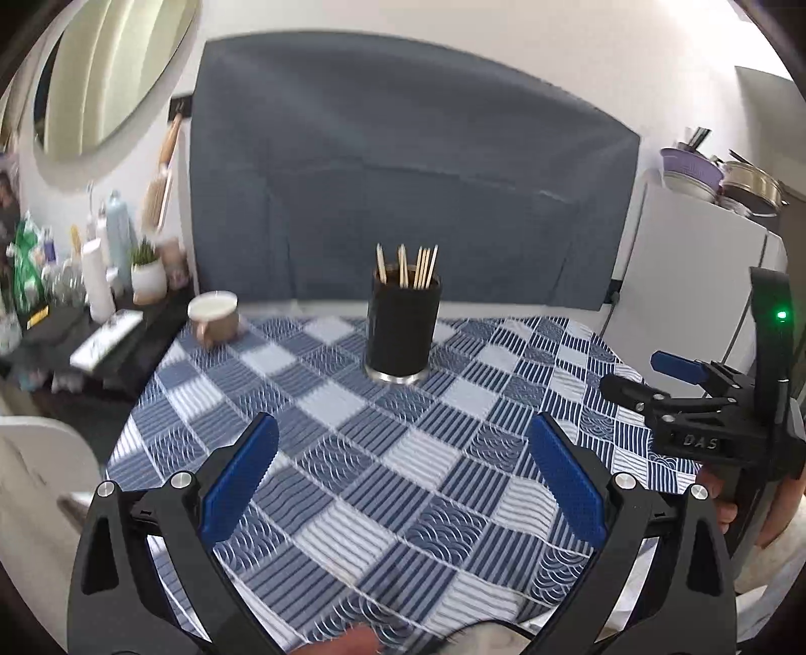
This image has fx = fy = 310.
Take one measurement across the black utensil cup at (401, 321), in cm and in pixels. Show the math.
True span ≈ 18.6 cm
Opposite edges: (391, 382), (410, 267)
Span in the image = √((410 − 391)² + (382 − 267)²) = 117 px
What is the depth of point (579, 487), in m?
0.071
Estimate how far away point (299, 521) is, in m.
0.263
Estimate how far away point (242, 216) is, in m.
0.556
